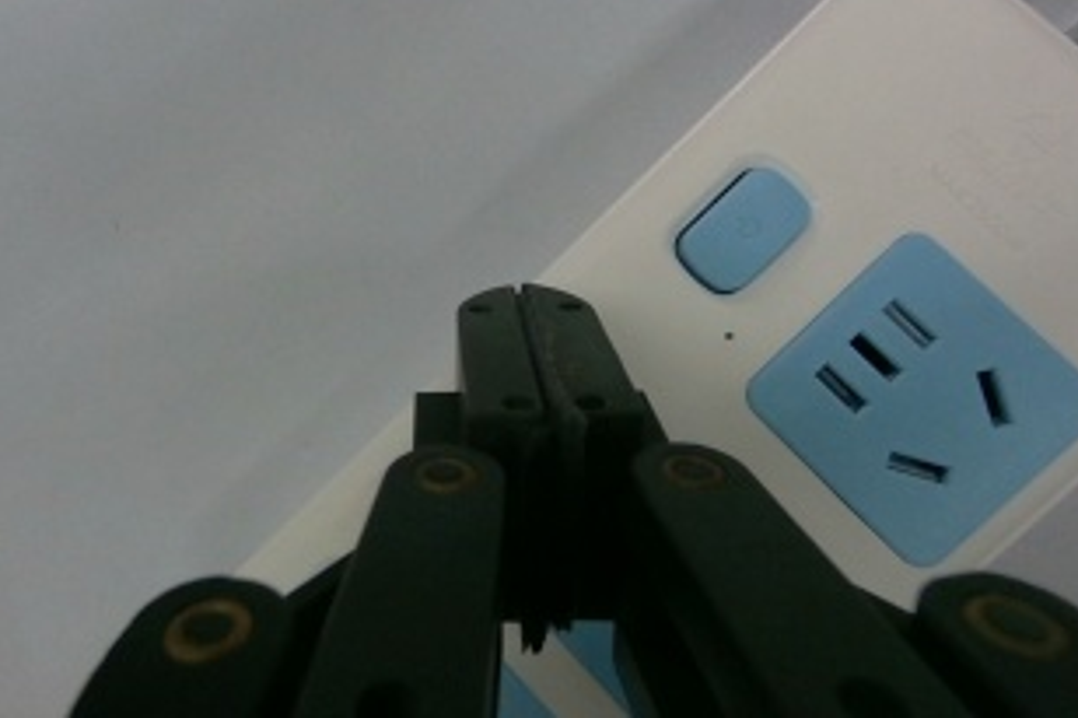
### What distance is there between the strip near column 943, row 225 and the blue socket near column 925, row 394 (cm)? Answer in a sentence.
The actual distance between the strip near column 943, row 225 and the blue socket near column 925, row 394 is close to 2.3 cm.

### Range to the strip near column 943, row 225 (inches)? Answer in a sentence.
The range from the camera to the strip near column 943, row 225 is 4.1 in.

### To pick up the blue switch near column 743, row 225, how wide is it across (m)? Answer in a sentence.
The physical width of the blue switch near column 743, row 225 comes out to 0.012 m.

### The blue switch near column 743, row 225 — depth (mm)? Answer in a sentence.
In this image, the depth of the blue switch near column 743, row 225 is roughly 107 mm.

